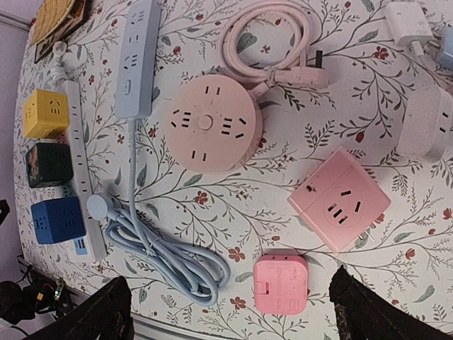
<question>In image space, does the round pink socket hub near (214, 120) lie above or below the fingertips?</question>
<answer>The round pink socket hub near (214, 120) appears above the fingertips in the frame.</answer>
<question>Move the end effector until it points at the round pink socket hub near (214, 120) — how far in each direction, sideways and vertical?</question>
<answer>The move is 1.3 cm left and 3.2 cm up.</answer>
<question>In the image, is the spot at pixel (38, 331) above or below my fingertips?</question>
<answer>The spot at pixel (38, 331) appears below the fingertips in the image.</answer>
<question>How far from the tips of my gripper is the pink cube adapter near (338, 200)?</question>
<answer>10.8 cm.</answer>
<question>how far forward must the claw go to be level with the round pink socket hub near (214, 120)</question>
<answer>The round pink socket hub near (214, 120): 16.4 cm.</answer>
